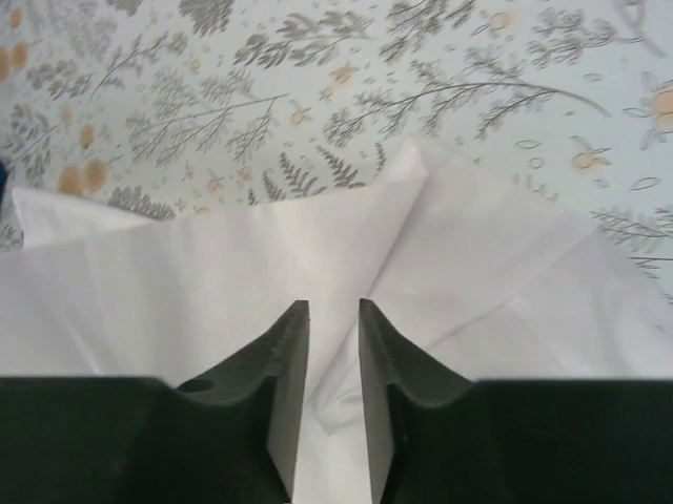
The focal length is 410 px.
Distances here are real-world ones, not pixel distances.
Input: Determine the distance from the point at column 169, row 99 to the point at column 591, row 92.
Output: About 30.0 cm
Input: I'm trying to figure out how much farther back the point at column 591, row 92 is than the point at column 287, row 420. Any idea?
Output: About 11.2 cm
Input: Check the photo: how much farther is the point at column 77, row 20 than the point at column 183, row 340?
Output: About 7.0 cm
